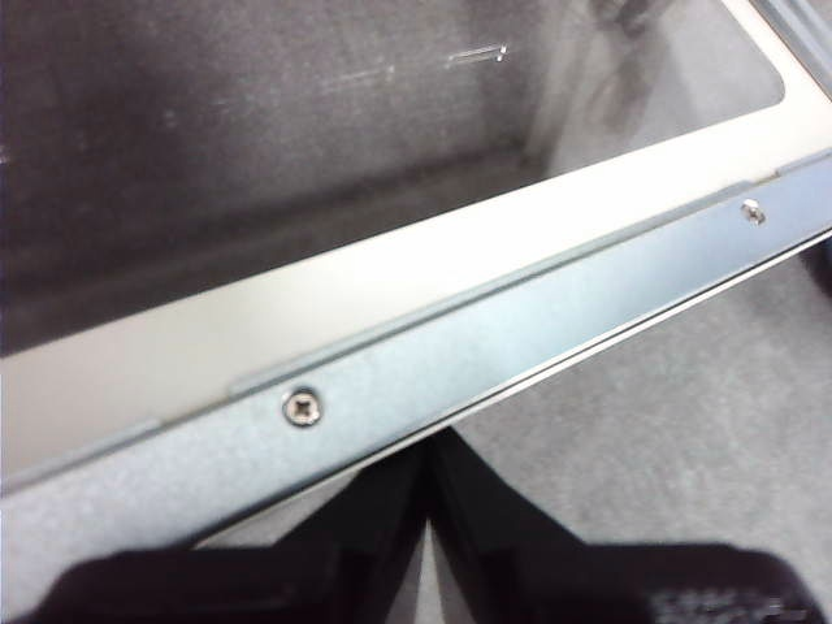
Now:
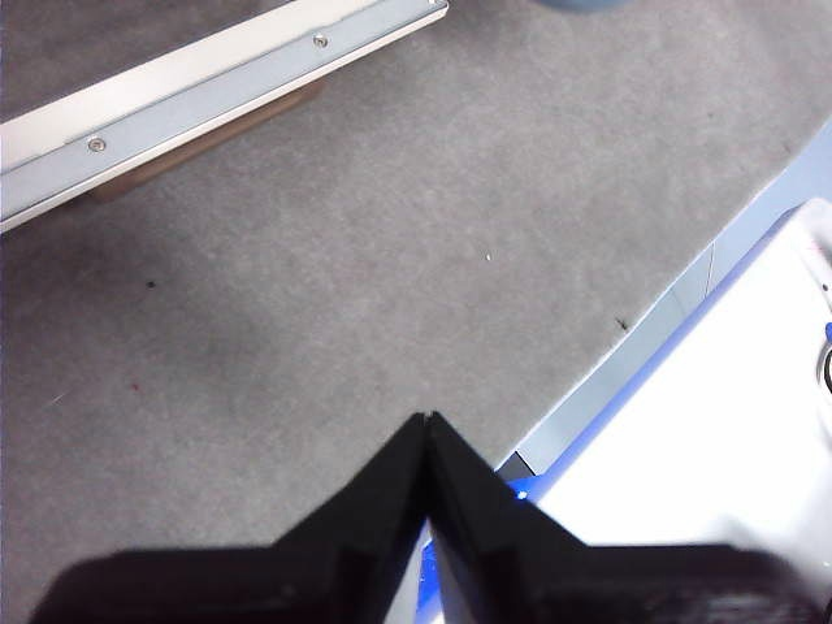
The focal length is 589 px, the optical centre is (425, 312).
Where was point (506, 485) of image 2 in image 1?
on the gripper
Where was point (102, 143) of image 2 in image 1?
[323, 422]
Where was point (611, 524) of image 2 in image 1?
out of view
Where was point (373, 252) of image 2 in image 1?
hidden
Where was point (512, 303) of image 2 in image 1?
out of view
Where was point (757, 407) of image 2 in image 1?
out of view
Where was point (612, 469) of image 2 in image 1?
out of view
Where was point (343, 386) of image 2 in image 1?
out of view
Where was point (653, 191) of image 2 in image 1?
out of view
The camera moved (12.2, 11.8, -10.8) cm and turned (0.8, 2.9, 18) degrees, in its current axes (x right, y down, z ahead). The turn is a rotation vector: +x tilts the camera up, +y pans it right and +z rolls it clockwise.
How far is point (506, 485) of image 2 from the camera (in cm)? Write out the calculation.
In image 1: it moves with the camera, so can't triangulate
Depth ≈ 9.5 cm
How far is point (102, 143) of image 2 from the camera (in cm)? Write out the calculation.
In image 1: (323, 422)
Lens distortion: small
Without the rotation = (323, 422) rotated by (-0.8, -2.9, -18) degrees = (333, 463)
Parallax in y = 463 - 143 = 320 px
Pixels from centre = 463 - 312 = 151 px
Depth = (focal length · move down - pixels from centre · move ahead) / parallax = (589 · 11.8 - 151 · (-10.8)) / 320 = (6950.2 - (-1630.8)) / 320 = 8581 / 320 = 26.8 cm
